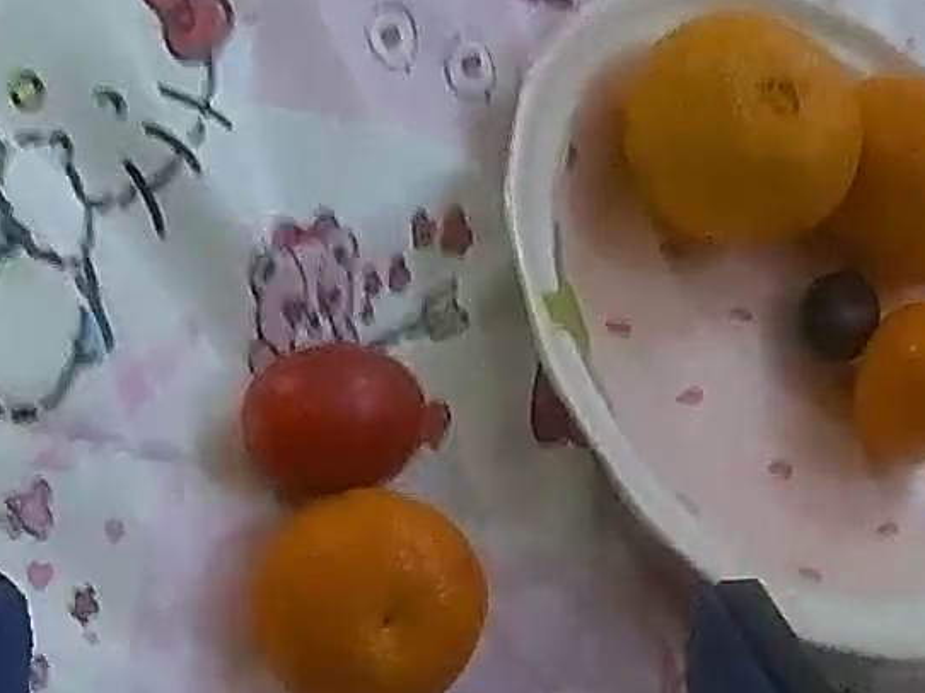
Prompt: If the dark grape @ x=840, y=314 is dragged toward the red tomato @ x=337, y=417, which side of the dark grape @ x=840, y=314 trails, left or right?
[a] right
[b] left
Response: a

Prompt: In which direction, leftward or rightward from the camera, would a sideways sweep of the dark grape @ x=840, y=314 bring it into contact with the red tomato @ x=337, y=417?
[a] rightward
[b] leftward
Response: b

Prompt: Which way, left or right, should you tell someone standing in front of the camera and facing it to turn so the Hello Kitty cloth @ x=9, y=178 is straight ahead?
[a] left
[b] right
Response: b

